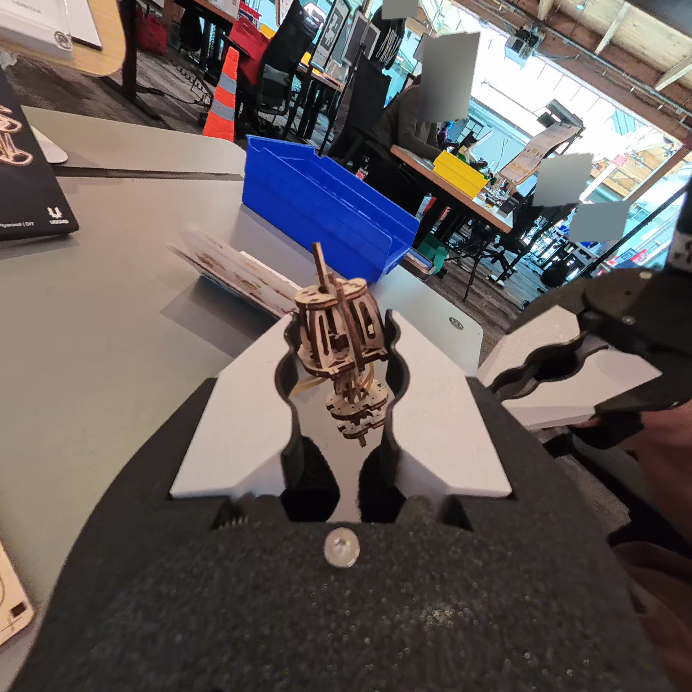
Is it the spot at (x=522, y=42) or the spot at (x=582, y=470) that's closer to the camera?
the spot at (x=582, y=470)
Is it the spot at (x=79, y=286) or the spot at (x=222, y=420) that's closer to the camera?
the spot at (x=222, y=420)
Is it the spot at (x=518, y=312) or the spot at (x=520, y=179) that's closer to the camera?
the spot at (x=520, y=179)
In this picture, how far from the camera is the spot at (x=423, y=235)?
~1.71 metres
